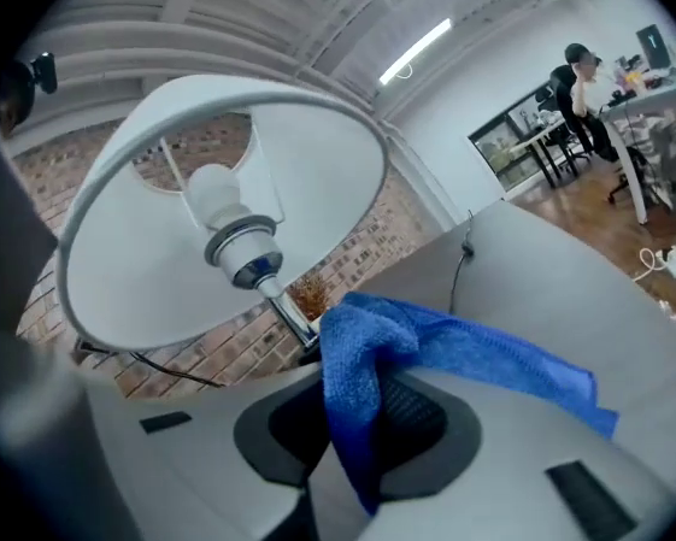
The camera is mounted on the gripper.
Does the gap between the lens and the surface at 200,164 exceed 0.55 m? Return a boolean.
true
Does the gap between the lens and the surface at 464,177 exceed 6 m? Return a boolean.
false
Does the gap between the lens and the surface at 407,252 exceed 3 m? Return a boolean.
false
Does the gap between the lens and the surface at 457,119 exceed 1.3 m? Return a boolean.
true
Does the gap between the lens and the surface at 397,125 exceed 1.7 m? Return a boolean.
true
